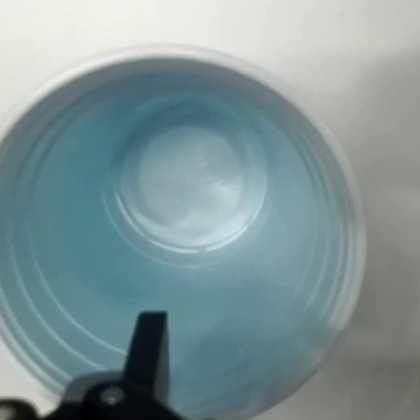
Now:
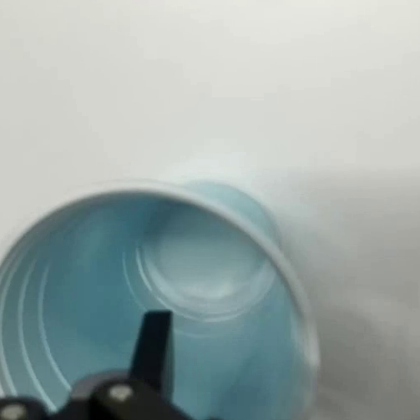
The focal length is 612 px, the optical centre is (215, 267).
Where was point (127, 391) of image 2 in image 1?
on the gripper
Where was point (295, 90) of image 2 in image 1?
out of view
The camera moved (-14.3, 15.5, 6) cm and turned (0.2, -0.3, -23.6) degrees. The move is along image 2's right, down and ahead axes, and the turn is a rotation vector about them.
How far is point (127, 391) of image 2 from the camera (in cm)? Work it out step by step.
In image 1: it moves with the camera, so can't triangulate
Depth by eye ≈ 11.6 cm
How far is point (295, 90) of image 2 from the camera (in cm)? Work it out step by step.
In image 1: out of view, so can't triangulate
Depth by eye ≈ 25.0 cm
